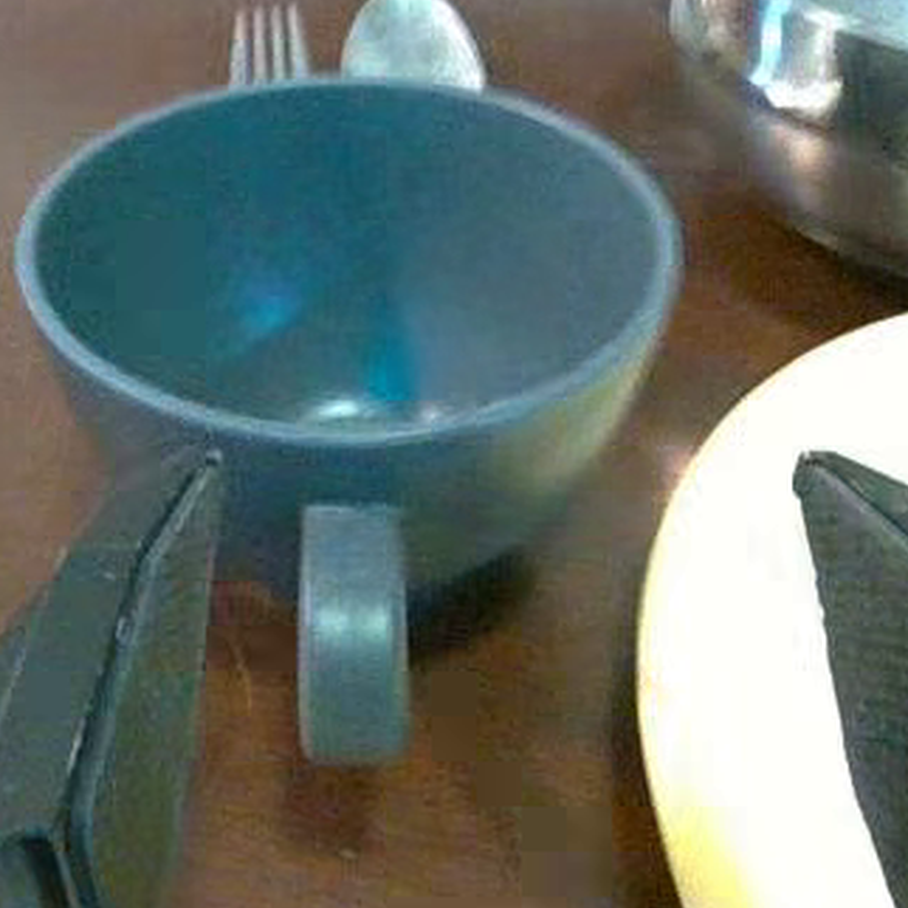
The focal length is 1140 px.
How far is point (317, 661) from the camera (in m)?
0.14
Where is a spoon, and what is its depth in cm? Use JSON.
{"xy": [407, 32], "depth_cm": 32.2}
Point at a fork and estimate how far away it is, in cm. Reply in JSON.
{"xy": [269, 52], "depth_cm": 38.6}
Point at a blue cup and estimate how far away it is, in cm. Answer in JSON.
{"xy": [390, 297], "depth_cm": 24.0}
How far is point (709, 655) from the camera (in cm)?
16.5
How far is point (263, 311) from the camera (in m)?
0.23
